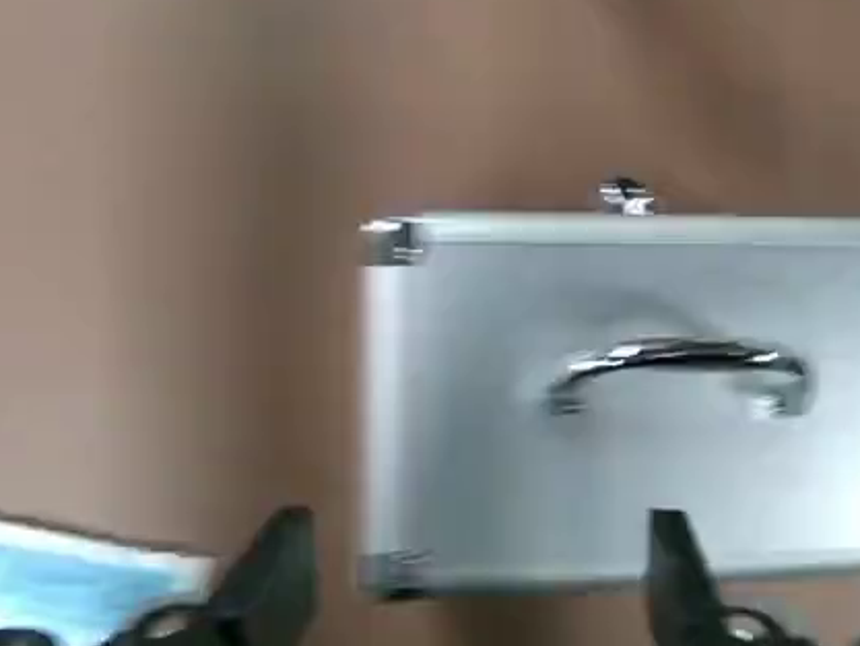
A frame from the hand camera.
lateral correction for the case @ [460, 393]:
Left by 0.021 metres
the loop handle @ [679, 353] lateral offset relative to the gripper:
Right by 0.068 metres
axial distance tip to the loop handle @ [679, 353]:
0.174 metres
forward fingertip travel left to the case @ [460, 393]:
0.166 metres
